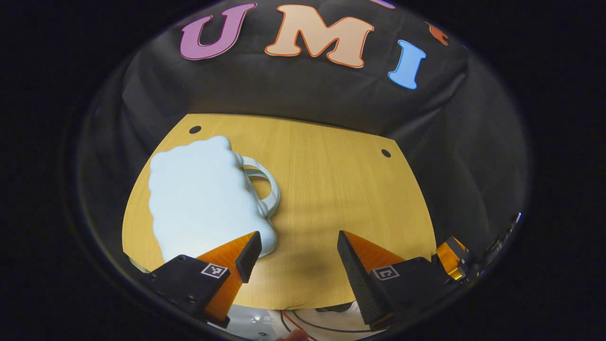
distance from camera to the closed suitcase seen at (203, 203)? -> Roughly 208 millimetres.
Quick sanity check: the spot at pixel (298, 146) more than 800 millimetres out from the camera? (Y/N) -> N.
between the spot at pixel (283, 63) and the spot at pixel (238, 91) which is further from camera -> The spot at pixel (238, 91).
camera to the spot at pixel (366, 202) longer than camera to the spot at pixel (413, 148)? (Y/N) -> N.
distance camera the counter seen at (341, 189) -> Roughly 456 millimetres.
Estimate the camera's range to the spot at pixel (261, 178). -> Roughly 423 millimetres.
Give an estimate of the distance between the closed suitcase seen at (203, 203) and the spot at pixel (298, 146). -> Roughly 401 millimetres.
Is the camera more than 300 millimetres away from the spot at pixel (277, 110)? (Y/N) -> Y.
